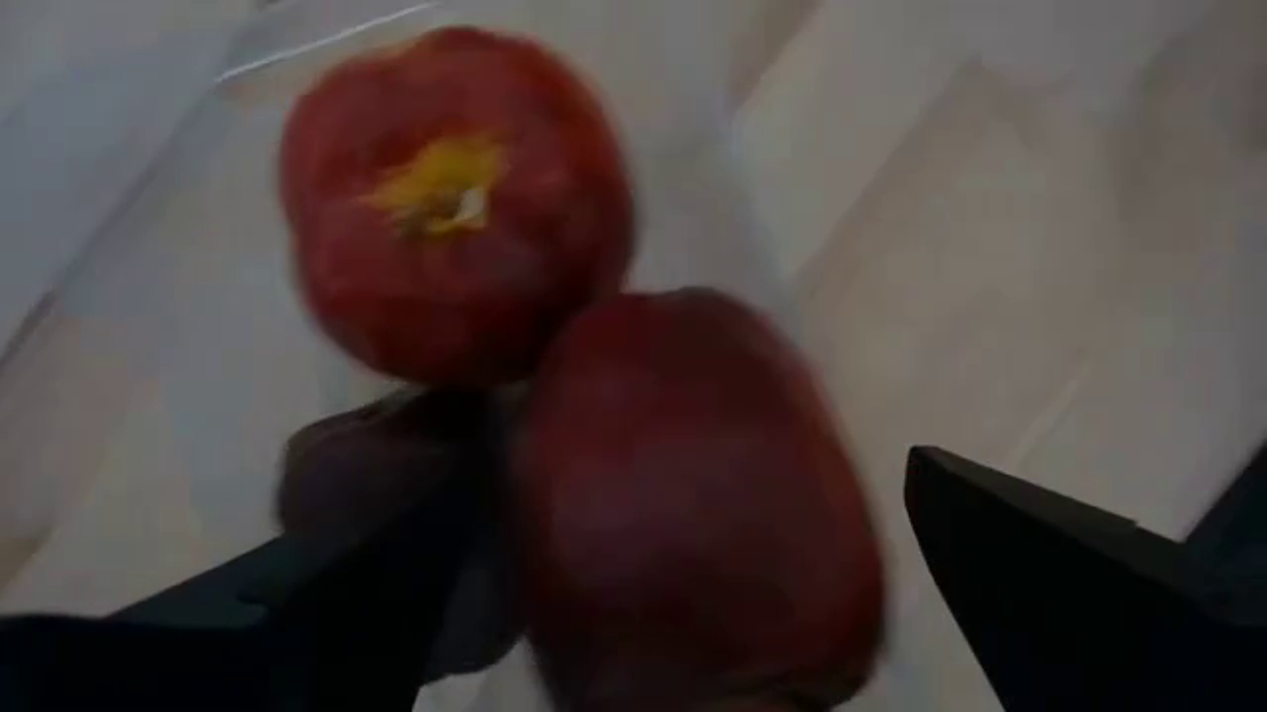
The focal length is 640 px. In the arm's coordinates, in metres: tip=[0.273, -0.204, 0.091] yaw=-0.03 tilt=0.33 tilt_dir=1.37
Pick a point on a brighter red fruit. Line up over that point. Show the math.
Brighter red fruit: at (458, 198)
Where the gripper would land: (652, 410)
Offset right in the picture ~ -0.045 m
Offset up in the picture ~ 0.051 m
Picture right, in the arm's axes = (cos(yaw), sin(yaw)) = (cos(-0.03), sin(-0.03)) = (1.000, -0.030)
Picture up, in the arm's axes = (-sin(yaw), cos(yaw)) = (0.030, 1.000)
Move = offset right * picture right + offset up * picture up = -0.045 * (1.000, -0.030) + 0.051 * (0.030, 1.000) = (-0.043, 0.052) m
New position = tip + move = (0.273, -0.204) + (-0.043, 0.052) = (0.230, -0.152) m
Length of the move = sqrt((-0.043)**2 + 0.052**2) = 0.067 m
Lined up already (within 0.02 m)? 0.067 >= 0.02, so no
